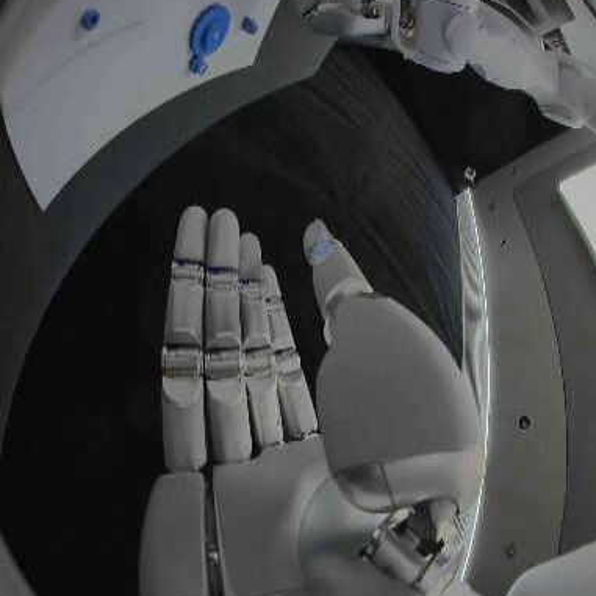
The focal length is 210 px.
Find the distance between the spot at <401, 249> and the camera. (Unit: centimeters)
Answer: 107.3 centimeters
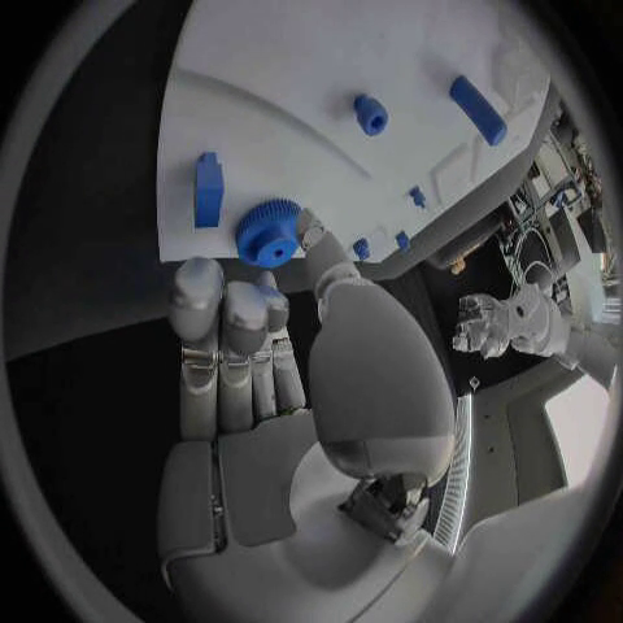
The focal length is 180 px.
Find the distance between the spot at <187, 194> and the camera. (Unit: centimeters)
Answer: 7.9 centimeters
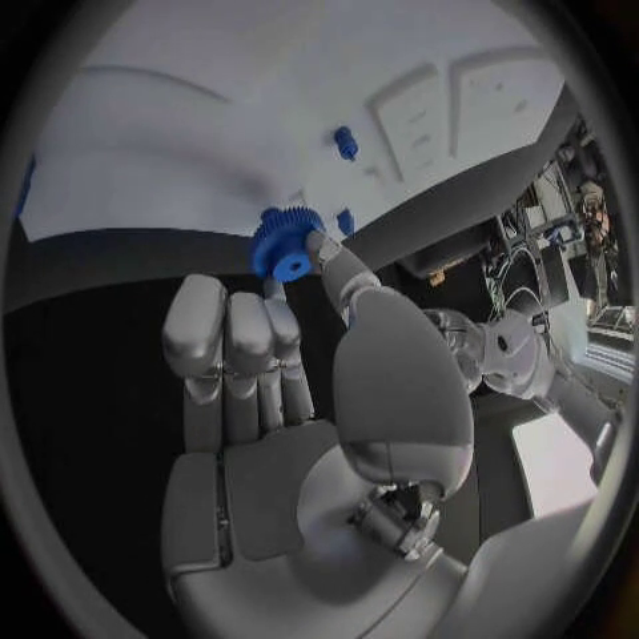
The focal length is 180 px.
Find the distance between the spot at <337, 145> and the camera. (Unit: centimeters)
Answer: 11.1 centimeters
